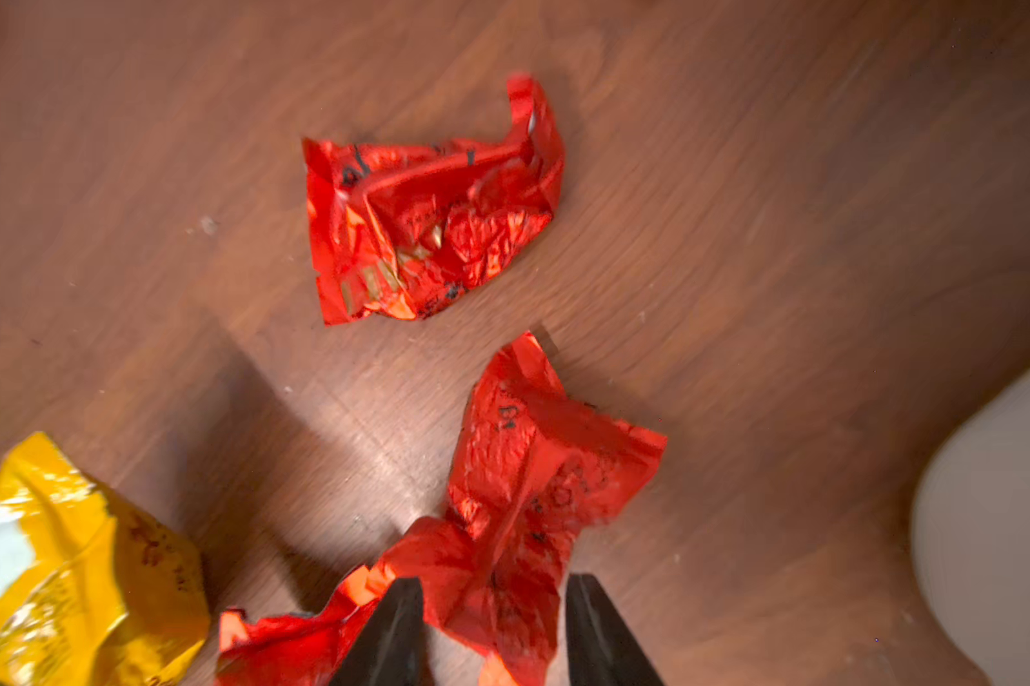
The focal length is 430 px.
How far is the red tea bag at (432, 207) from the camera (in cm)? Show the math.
Real span ≈ 7.7 cm
Edge pixels: (311, 244), (562, 169)
Apparent span = sqrt((562 - 311)^2 + (244 - 169)^2) = 262 px
Depth = focal length * real span / apparent span = 430 * 7.7 / 262 = 12.6 cm
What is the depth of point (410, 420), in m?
0.142
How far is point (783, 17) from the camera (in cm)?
12.1
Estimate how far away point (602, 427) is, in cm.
12.0
